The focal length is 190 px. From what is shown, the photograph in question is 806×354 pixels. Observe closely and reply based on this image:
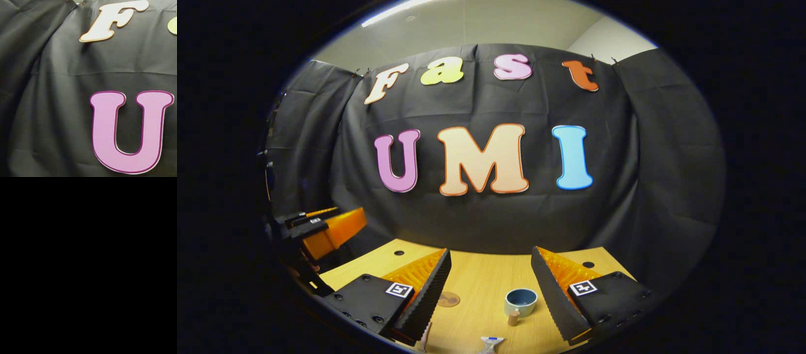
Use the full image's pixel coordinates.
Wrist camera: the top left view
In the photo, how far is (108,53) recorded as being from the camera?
0.78 meters

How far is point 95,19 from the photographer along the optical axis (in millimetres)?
940

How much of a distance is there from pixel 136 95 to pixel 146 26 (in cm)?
36.2

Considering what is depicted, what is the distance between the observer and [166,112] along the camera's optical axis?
1.796ft

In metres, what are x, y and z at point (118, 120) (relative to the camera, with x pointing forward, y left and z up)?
(0.622, -0.102, -0.121)

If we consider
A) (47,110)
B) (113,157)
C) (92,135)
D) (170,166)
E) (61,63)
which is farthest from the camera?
(61,63)

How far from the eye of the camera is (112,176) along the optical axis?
0.58m

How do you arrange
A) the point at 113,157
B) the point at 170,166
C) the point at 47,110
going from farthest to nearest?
1. the point at 47,110
2. the point at 113,157
3. the point at 170,166

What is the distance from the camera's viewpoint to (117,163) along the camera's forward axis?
56.8cm

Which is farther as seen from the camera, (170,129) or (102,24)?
(102,24)

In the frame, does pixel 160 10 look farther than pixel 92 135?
Yes

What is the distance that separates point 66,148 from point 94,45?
486 mm

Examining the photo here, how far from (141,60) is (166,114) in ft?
0.85

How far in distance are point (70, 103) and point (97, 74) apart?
16.2cm

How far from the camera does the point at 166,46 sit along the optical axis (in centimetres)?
66.4

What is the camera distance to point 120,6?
91.0cm

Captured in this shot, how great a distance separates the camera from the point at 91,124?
674 millimetres

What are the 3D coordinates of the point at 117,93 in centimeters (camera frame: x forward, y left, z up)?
(65.7, -10.2, -2.3)

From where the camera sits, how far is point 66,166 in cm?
66.2

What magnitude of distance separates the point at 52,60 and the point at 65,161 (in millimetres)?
489

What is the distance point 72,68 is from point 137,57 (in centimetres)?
28.2

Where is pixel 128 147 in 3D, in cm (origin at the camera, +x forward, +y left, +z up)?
(56.5, -12.5, -21.3)

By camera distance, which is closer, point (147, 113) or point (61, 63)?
point (147, 113)
